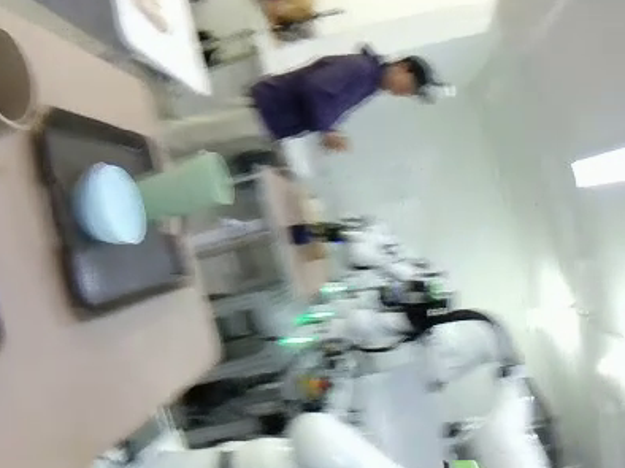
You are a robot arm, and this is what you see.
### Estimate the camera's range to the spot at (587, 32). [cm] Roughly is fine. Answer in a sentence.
It's roughly 291 centimetres from the lens.

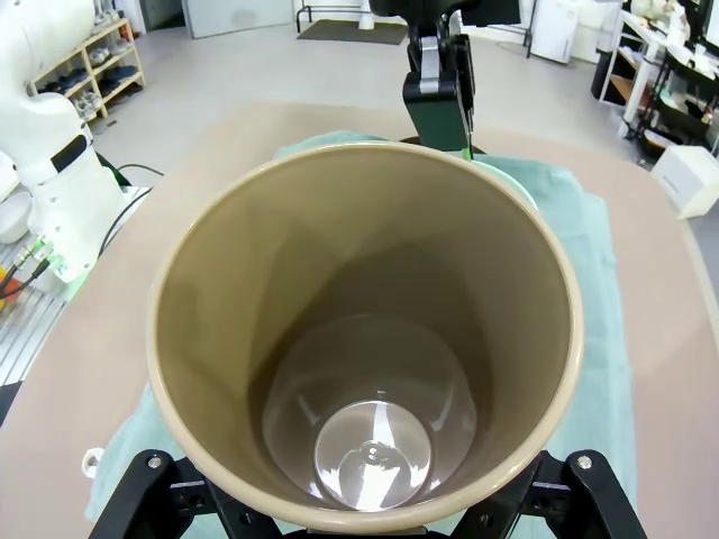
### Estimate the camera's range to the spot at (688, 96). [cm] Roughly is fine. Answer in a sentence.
It's roughly 166 centimetres from the lens.

